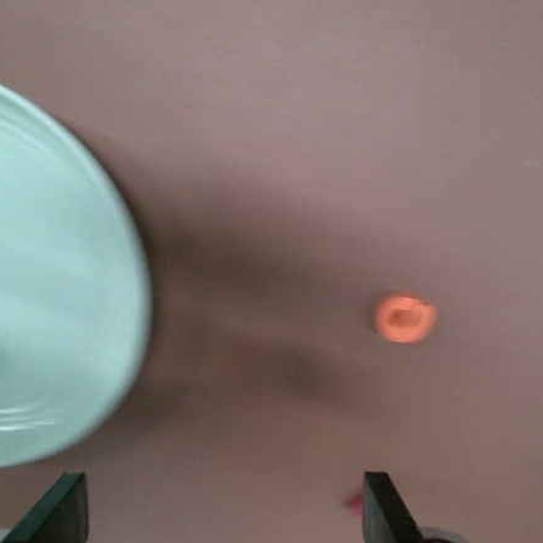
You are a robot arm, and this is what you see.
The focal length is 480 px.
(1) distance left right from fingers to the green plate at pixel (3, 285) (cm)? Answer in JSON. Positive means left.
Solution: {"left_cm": 12.0}
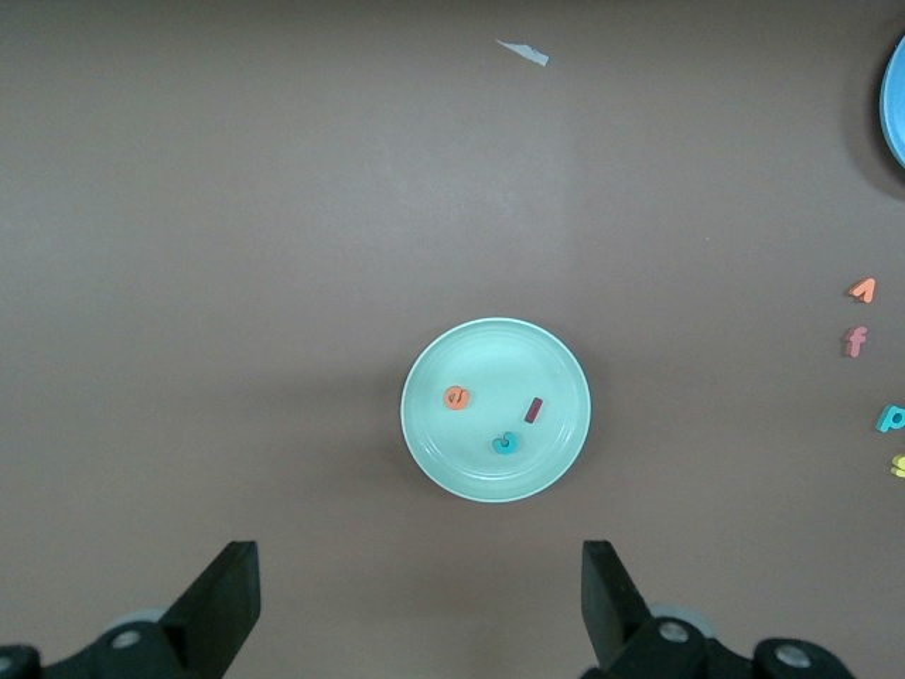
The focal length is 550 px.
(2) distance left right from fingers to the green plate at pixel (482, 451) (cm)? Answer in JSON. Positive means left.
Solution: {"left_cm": -3.8}
